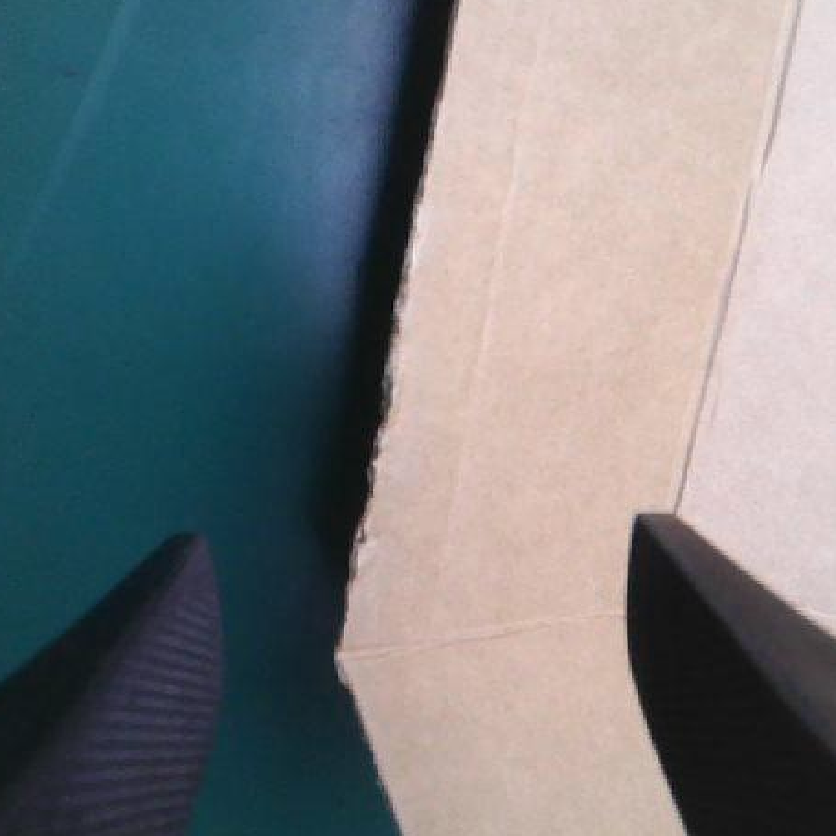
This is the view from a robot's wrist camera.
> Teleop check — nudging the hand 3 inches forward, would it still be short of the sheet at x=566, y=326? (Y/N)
Y
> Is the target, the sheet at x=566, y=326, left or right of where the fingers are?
Right
